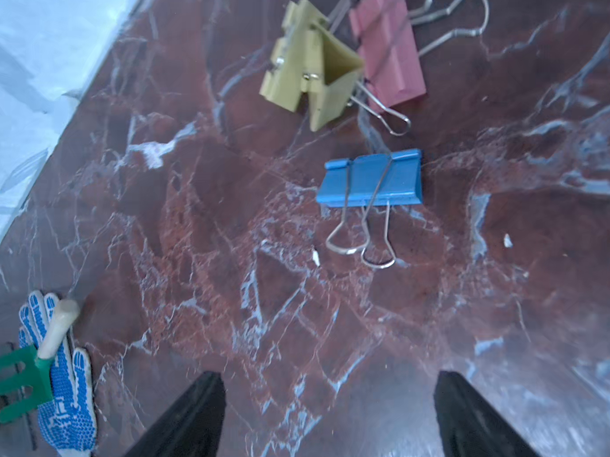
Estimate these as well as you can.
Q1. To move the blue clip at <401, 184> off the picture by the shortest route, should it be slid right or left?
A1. right

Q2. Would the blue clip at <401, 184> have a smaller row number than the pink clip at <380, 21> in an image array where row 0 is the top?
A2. no

